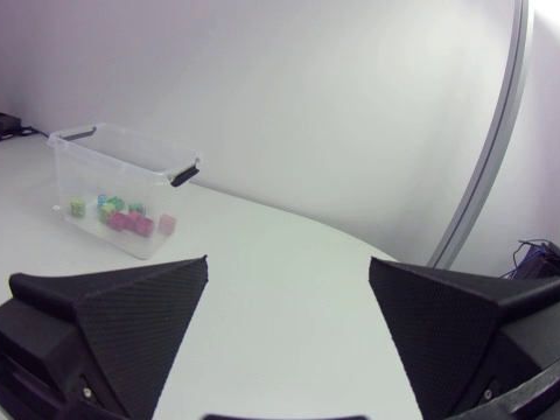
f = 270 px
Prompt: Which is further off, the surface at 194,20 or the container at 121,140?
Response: The surface at 194,20.

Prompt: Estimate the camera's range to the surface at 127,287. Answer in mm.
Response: 55 millimeters.

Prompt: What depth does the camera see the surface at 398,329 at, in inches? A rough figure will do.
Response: 3 inches.

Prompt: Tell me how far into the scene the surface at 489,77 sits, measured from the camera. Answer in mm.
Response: 642 millimeters.

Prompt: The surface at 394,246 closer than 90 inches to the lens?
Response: Yes.

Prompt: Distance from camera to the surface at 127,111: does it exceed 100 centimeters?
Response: No.

